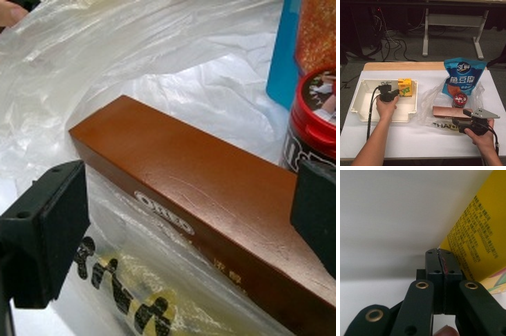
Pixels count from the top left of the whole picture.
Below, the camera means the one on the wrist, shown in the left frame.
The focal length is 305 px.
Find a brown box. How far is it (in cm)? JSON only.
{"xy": [197, 203], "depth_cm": 13.7}
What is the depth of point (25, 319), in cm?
16.5
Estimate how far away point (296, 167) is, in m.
0.164
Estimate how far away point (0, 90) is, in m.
0.195
